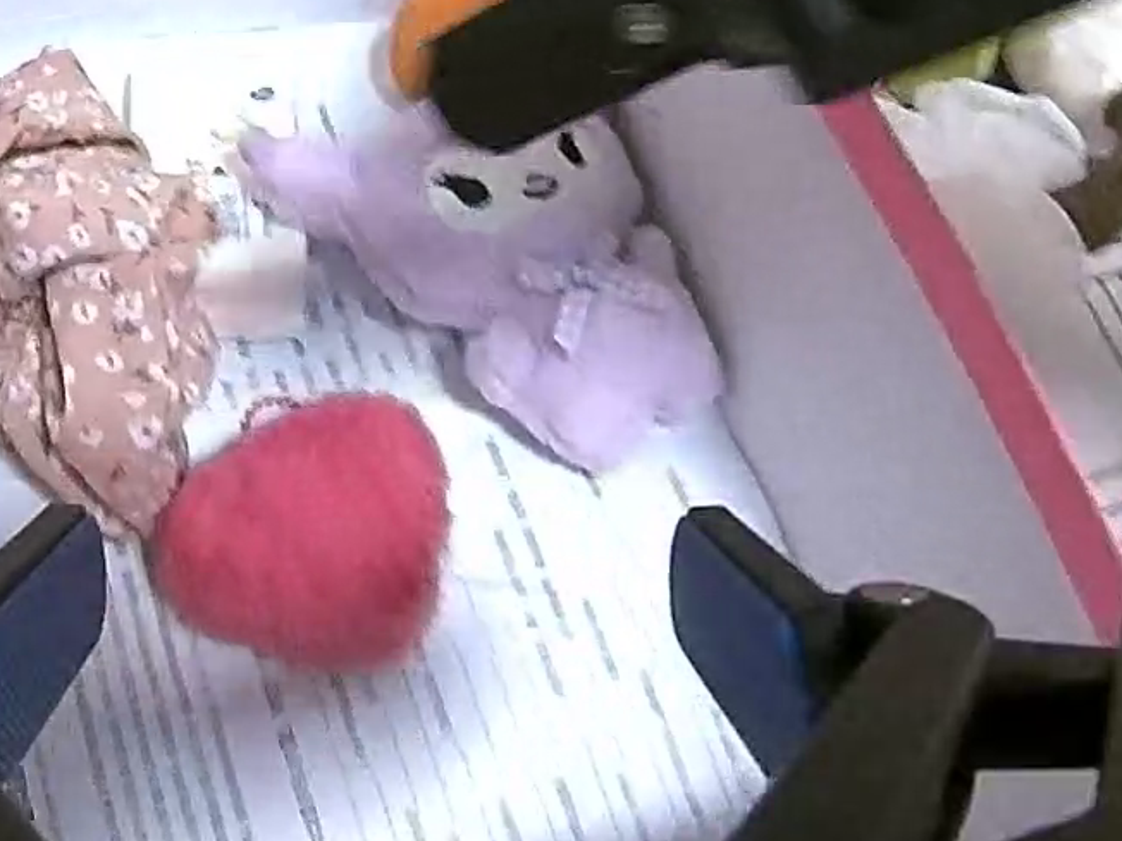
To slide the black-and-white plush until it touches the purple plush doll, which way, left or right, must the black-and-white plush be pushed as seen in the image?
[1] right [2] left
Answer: 2
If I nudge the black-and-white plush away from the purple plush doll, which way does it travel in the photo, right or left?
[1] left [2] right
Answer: 2
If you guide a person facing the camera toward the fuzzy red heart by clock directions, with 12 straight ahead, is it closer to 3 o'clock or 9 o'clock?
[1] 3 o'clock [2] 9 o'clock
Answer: 1
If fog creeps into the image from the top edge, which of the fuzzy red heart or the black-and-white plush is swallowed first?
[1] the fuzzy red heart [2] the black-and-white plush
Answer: 2
